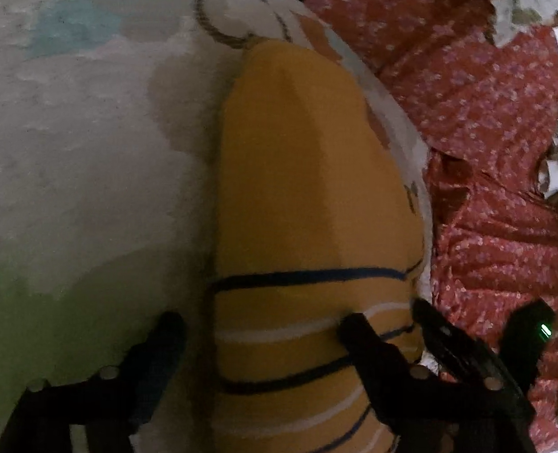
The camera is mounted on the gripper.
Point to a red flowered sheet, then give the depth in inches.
[490, 158], 19.1 in
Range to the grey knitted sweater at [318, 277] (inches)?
no grey knitted sweater visible
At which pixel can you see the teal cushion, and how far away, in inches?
not visible
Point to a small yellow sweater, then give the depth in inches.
[298, 220], 4.6 in
